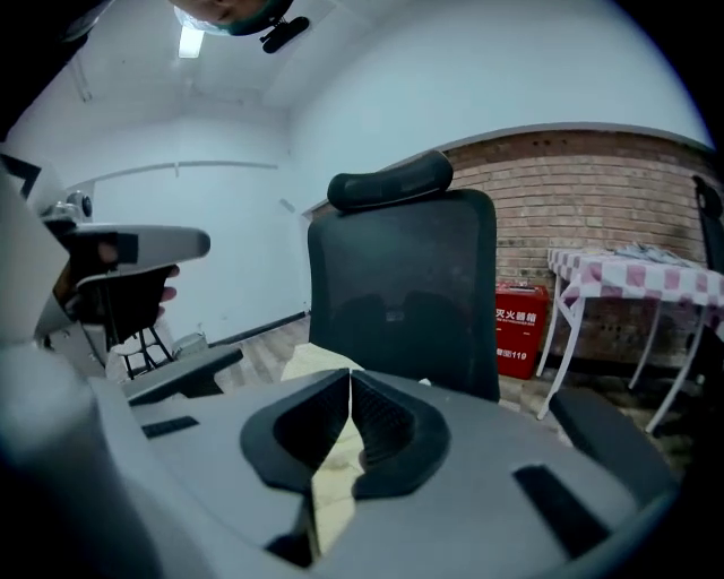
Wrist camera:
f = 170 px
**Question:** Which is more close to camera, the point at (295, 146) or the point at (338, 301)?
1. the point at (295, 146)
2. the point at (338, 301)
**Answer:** 2

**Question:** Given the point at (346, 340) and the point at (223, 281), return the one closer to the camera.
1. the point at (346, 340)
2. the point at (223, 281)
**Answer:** 1

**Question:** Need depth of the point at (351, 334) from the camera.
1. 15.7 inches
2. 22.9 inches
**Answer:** 1

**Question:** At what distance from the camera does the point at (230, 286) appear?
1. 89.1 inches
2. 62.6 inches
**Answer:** 2

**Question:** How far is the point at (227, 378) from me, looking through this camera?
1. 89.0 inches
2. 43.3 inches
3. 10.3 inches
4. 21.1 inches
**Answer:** 2

